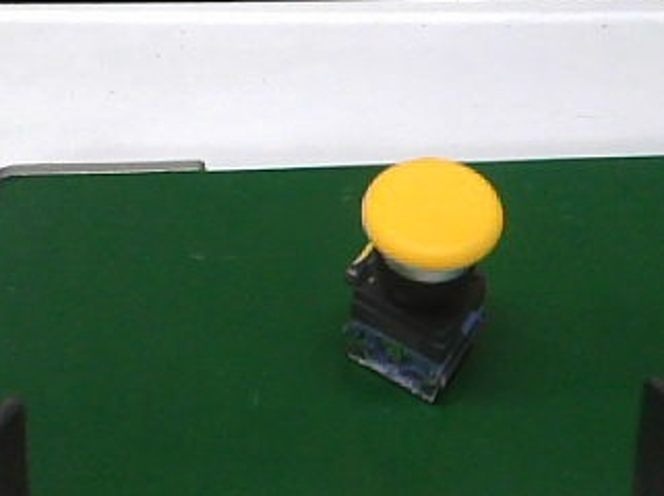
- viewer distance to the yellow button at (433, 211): 10.6in.
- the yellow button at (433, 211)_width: 1.4in.
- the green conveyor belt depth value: 13.3in.
